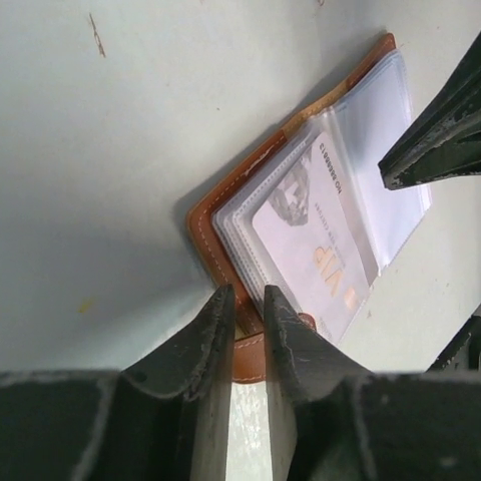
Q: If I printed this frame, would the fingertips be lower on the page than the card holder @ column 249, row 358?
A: No
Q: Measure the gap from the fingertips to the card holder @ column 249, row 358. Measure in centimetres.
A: Roughly 3.3 centimetres
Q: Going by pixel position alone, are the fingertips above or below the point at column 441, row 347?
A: Above
